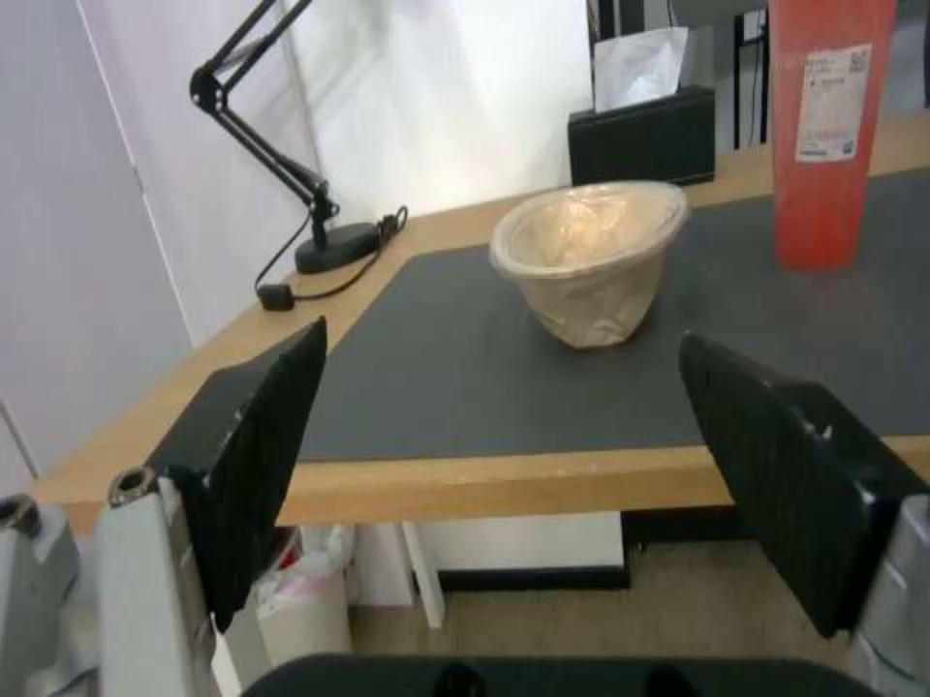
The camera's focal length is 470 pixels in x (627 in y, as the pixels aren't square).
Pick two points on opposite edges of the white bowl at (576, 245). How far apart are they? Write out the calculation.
Real size ≈ 14.0 cm
Edges: (505, 216), (658, 280)
Apparent size = √((658 - 505)² + (280 - 216)²) = 166 px
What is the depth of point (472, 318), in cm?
47.0
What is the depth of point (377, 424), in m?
0.36
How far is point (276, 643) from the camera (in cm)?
102.5
